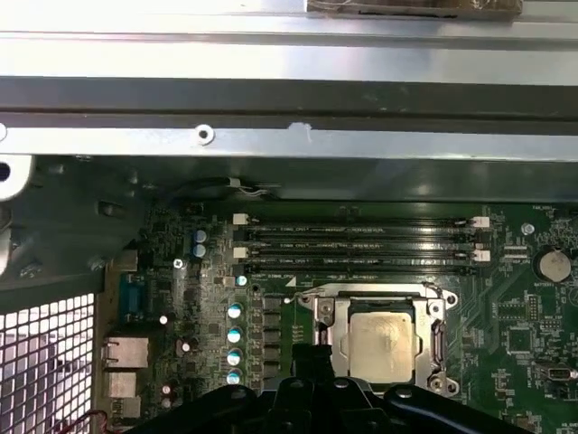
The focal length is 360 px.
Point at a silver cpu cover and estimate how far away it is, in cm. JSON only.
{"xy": [384, 329], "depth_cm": 22.2}
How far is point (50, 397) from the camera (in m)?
0.156
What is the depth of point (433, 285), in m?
0.229
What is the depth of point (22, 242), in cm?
10.8
